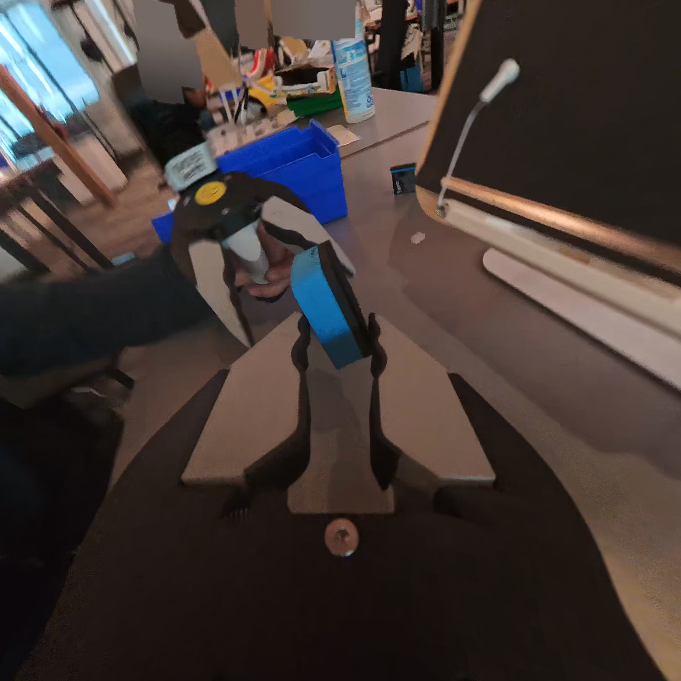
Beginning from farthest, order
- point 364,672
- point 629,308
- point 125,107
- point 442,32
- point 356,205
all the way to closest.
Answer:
1. point 442,32
2. point 356,205
3. point 125,107
4. point 629,308
5. point 364,672

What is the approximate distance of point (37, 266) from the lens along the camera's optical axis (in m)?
0.580

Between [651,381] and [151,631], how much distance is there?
0.925 ft

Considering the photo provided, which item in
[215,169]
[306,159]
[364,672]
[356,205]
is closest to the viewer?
[364,672]

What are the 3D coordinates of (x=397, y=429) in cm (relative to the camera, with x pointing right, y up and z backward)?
(1.5, -2.3, -7.4)

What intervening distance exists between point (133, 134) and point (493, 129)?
9.64 inches

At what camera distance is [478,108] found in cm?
20.7

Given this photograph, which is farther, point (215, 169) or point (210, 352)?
point (210, 352)

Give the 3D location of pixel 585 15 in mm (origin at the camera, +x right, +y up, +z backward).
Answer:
(133, 176, -155)

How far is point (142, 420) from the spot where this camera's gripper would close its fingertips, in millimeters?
273

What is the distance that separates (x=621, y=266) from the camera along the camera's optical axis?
150 millimetres

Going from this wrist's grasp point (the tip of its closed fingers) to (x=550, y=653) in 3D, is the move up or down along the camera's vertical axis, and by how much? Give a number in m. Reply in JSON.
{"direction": "down", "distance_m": 0.056}

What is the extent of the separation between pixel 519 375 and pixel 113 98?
32.5 cm

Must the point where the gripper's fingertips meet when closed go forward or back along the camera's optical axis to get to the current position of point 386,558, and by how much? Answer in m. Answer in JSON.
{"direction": "back", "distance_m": 0.106}

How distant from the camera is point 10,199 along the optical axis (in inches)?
64.12

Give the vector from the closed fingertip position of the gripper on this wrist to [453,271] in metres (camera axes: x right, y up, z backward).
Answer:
(0.125, 0.062, -0.163)

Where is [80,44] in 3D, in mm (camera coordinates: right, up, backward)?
(-3810, 4341, -4190)

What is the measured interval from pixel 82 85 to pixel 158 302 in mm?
6921

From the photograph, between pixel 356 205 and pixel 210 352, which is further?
pixel 356 205

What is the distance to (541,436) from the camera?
0.190 m

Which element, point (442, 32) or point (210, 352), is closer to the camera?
point (210, 352)

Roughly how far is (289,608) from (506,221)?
0.229 metres

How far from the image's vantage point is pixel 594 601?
0.046 m

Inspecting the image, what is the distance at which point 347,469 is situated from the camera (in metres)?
0.211

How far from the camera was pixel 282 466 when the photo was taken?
0.068m

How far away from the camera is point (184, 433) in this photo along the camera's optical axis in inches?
2.85

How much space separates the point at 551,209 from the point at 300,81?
1.055m
